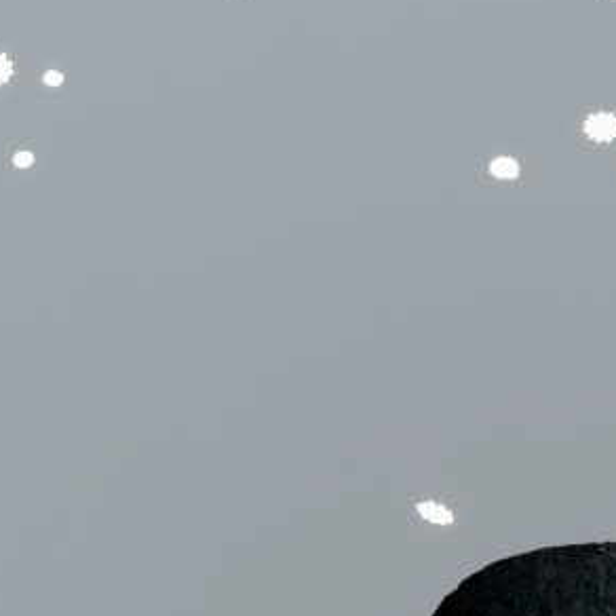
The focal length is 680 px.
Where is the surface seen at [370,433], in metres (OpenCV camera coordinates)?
(0.35, 0.74, 4.52)

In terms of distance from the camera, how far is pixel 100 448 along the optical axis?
4.35 m

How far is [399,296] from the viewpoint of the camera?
210 inches

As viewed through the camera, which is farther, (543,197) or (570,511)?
(543,197)

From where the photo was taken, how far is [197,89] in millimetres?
7671

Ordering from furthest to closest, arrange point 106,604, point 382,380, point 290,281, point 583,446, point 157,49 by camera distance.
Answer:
1. point 157,49
2. point 290,281
3. point 382,380
4. point 583,446
5. point 106,604

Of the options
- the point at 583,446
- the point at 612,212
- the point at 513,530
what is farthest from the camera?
the point at 612,212

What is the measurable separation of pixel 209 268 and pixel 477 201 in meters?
2.45

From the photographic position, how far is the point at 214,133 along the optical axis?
22.9 ft

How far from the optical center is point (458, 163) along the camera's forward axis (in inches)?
259

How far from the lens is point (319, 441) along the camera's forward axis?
175 inches

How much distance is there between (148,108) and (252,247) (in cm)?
280

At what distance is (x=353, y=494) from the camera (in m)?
4.23

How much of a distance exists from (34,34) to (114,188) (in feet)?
14.5

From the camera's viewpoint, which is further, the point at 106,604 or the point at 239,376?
the point at 239,376

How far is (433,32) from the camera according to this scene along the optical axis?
8676 mm

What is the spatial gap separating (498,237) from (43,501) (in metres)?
3.98

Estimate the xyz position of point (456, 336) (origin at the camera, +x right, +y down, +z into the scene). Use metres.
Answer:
(1.01, 0.16, 5.08)

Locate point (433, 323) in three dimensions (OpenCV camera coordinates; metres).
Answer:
(0.87, 0.07, 5.16)

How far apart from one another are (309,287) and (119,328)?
58.9 inches

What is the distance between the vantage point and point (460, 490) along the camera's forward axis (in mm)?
4277

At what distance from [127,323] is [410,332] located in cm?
208

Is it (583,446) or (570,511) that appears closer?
(570,511)
